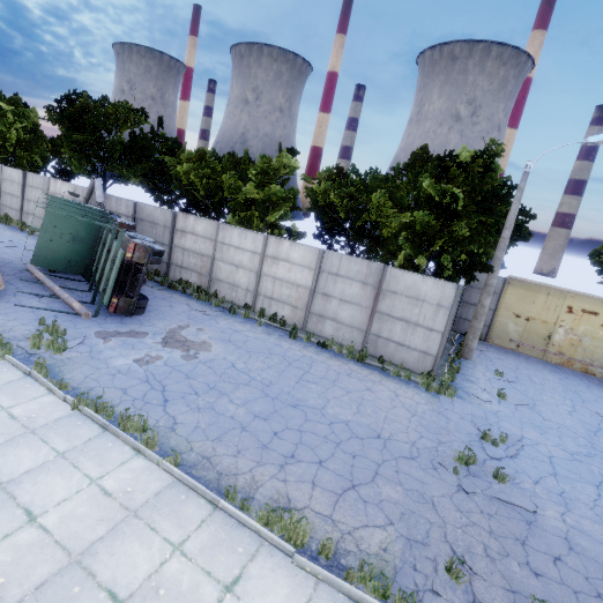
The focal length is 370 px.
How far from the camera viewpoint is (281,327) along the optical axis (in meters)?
16.2

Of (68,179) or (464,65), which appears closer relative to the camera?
(68,179)

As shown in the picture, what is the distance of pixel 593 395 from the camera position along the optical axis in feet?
55.7

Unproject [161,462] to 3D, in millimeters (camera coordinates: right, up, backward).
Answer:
(-2739, -3099, -7239)

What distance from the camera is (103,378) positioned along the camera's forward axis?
31.6 ft

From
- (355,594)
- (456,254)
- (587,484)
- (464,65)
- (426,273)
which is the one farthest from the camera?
(464,65)

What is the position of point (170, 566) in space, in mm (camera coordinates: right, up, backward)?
(-1937, -3857, -5586)

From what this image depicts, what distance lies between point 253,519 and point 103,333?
8303 mm

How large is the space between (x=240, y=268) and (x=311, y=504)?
11.9 meters

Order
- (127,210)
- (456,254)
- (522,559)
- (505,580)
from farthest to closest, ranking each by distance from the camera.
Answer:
(127,210) → (456,254) → (522,559) → (505,580)

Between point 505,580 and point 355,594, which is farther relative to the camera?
point 505,580

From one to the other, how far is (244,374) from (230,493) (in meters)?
4.88

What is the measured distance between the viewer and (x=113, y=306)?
13190 mm

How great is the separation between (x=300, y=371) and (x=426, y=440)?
4299 mm

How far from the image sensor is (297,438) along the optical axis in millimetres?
9196

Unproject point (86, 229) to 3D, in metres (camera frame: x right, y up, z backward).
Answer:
(-10.03, 3.37, -16.38)

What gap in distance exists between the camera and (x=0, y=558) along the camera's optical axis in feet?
16.7

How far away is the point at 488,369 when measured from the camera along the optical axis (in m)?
17.2

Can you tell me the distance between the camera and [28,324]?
37.6ft

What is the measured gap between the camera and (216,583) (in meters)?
5.54

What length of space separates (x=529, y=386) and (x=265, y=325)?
1136 centimetres

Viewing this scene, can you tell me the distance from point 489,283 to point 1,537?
17.7 metres

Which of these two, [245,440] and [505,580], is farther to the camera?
[245,440]
